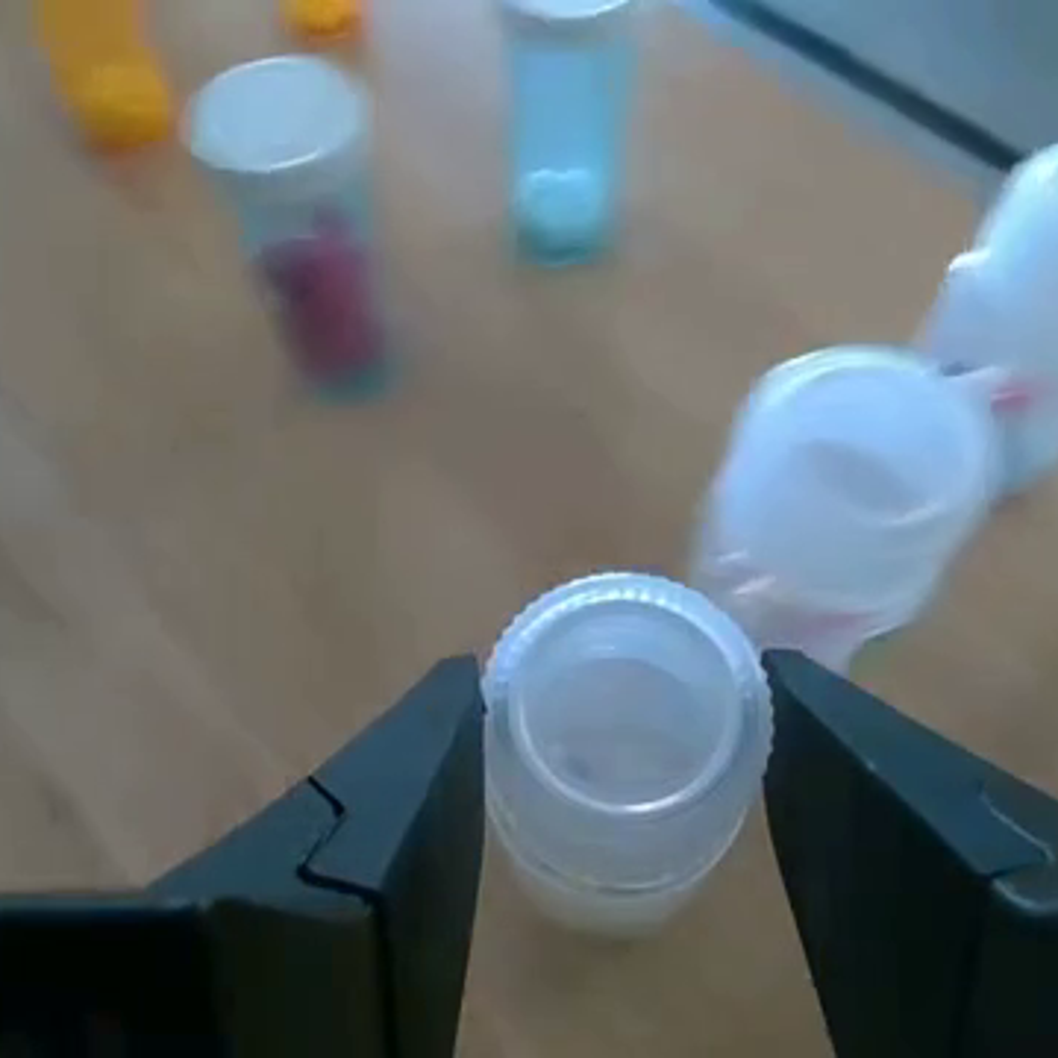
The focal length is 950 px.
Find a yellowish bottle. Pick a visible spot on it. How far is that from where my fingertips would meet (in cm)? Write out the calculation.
Where the fingertips would meet: pixel (630, 691), depth ~ 10.9 cm
Yellowish bottle: pixel (104, 63), depth ~ 21.2 cm
Ahead = object depth - fingertip depth = 21.2 - 10.9 = 10.3 cm
Right of the fingertips ~ -10.8 cm
Down from the fingertips ~ -12.3 cm
Total distance = sqrt(ahead**2 + right**2 + down**2) = sqrt(10.3**2 + (-10.8)**2 + (-12.3)**2) = 19.3 cm
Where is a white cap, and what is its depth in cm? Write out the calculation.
Location: (280, 113)
Opposite edges: (186, 126), (365, 126)
Size in the image = 365 - 186 = 179 px
Actual size ~ 2.7 cm
Distance = focal length * actual size / size in the image = 950 * 2.7 / 179 = 14.3 cm
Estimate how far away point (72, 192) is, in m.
0.223
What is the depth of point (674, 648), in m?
0.104
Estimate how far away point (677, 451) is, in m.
0.190
